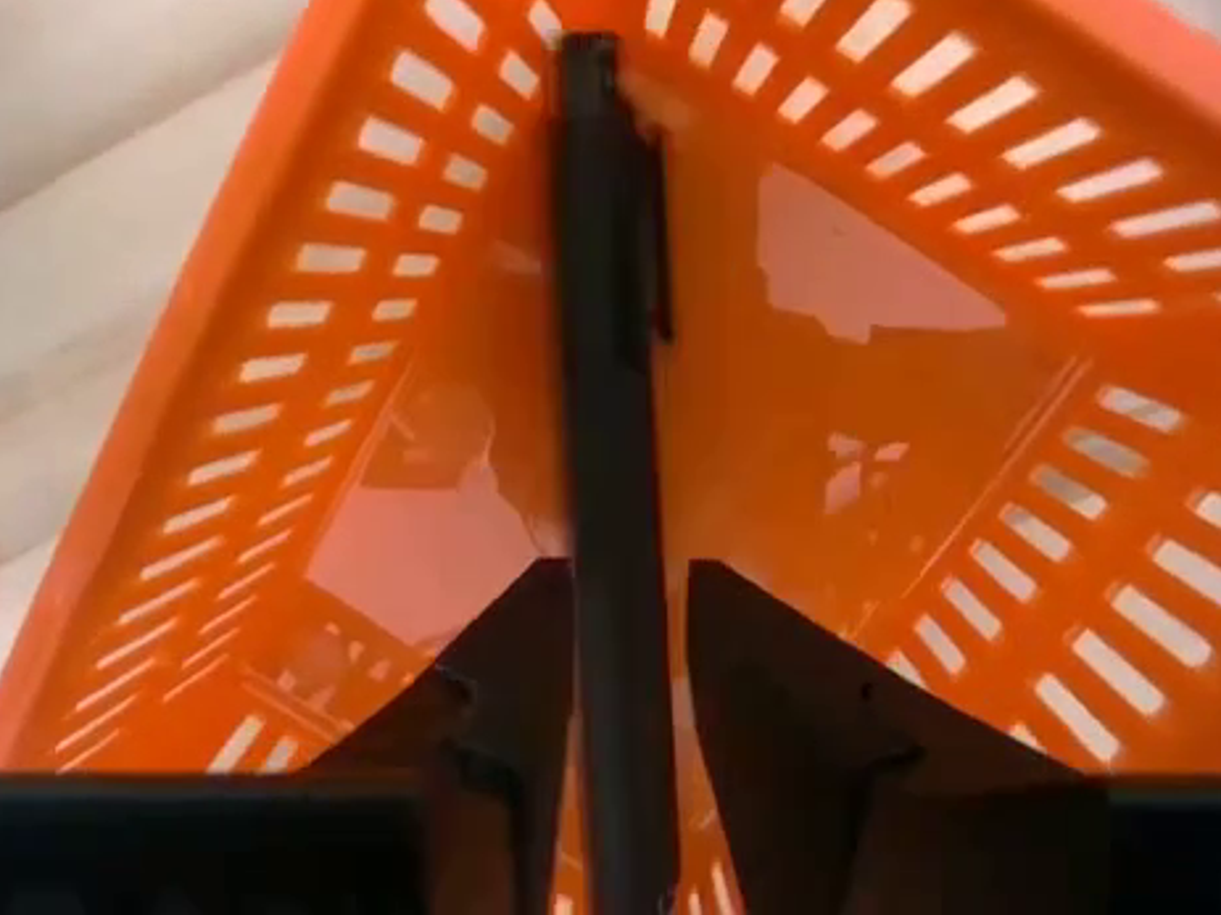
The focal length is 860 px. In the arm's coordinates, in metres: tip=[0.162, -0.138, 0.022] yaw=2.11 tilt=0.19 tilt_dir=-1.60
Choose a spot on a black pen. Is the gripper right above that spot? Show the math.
Black pen: pixel (605, 417)
Spot straight below the gripper: (644, 552)
Error right in the picture ≈ -0.006 m
Error up in the picture ≈ 0.019 m
Picture right, in the arm's axes = (cos(yaw), sin(yaw)) = (cos(2.11), sin(2.11)) = (-0.513, 0.858)
Picture up, in the arm's axes = (-sin(yaw), cos(yaw)) = (-0.858, -0.513)
Move = error right * picture right + error up * picture up = -0.006 * (-0.513, 0.858) + 0.019 * (-0.858, -0.513) = (-0.013, -0.015) m
New position = tip + move = (0.162, -0.138) + (-0.013, -0.015) = (0.149, -0.153) m
Distance to move = sqrt((-0.013)^2 + (-0.015)^2) = 0.01985 m
Lined up (within 0.02 m)? 0.01985 < 0.02, so yes
